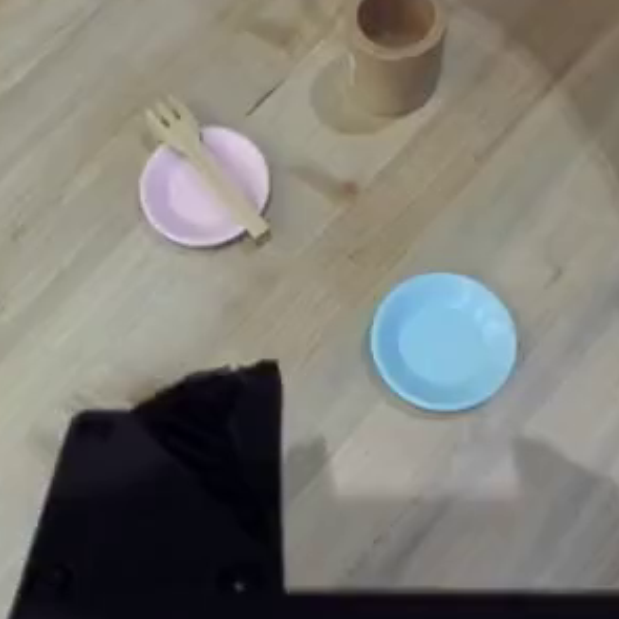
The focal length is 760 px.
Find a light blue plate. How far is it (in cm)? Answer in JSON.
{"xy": [441, 334], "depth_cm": 42.9}
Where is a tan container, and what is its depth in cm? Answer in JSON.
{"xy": [399, 15], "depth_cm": 45.4}
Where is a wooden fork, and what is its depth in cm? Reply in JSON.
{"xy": [175, 126], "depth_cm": 46.6}
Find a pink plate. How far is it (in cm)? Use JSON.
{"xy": [185, 212], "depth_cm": 46.6}
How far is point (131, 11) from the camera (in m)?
0.518
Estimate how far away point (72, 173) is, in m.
0.485
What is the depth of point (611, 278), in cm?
43.4
